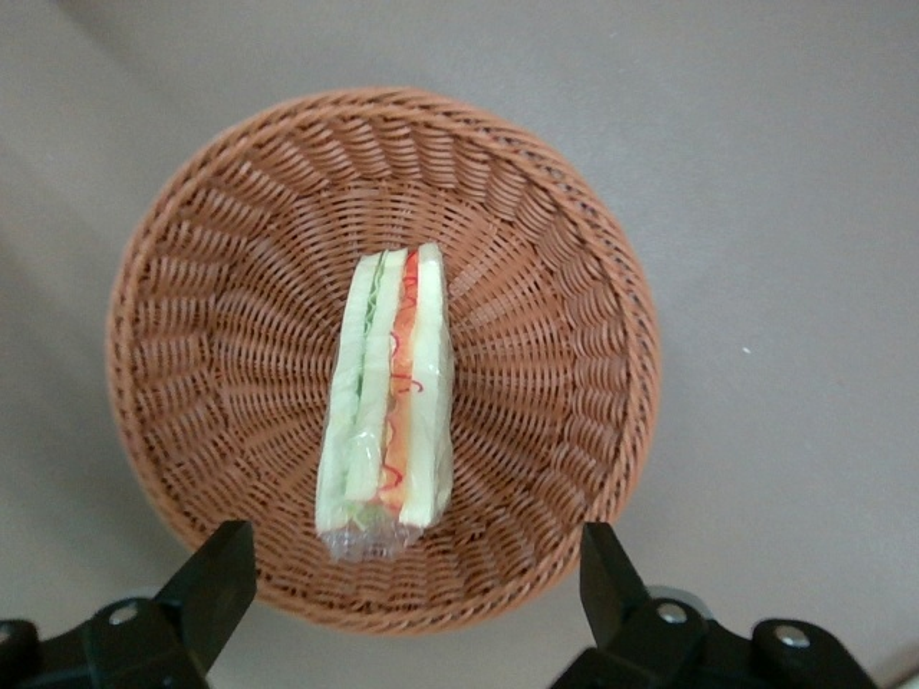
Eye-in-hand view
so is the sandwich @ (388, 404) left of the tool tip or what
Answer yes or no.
Yes.
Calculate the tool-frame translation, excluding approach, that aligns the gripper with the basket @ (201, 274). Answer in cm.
Left by 13.5 cm, up by 7.0 cm.
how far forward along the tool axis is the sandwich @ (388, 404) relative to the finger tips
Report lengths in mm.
Approx. 83 mm.
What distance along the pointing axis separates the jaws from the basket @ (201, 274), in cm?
Approx. 16.5 cm.
